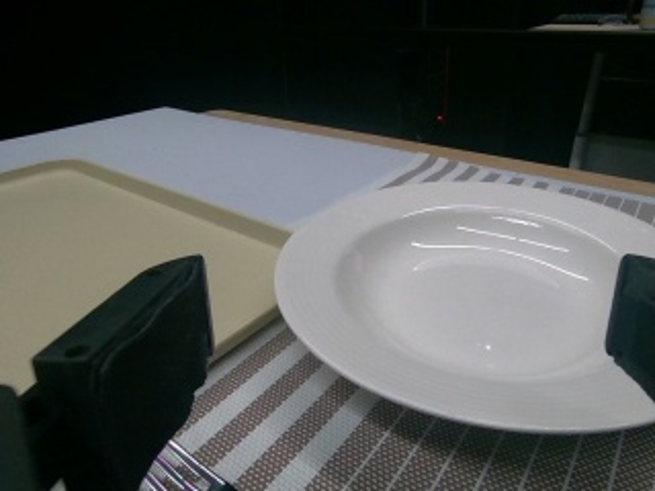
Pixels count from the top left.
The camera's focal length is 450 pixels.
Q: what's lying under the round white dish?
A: a striped placemat
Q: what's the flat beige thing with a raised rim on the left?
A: a tray
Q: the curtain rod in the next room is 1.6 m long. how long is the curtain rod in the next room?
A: the curtain rod in the next room is 1.6 m long.
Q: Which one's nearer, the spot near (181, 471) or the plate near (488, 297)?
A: the spot near (181, 471)
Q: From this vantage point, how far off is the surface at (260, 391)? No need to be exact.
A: about 20 centimeters
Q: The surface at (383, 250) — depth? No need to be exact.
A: about 27 centimeters
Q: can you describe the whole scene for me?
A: a shiny white dish sits on a brown and white striped placemat, with a beige tray to its left. dark gripper fingers poke in from both sides, and the background behind the table is mostly black.
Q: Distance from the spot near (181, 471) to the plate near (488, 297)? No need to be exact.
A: about 17 centimeters
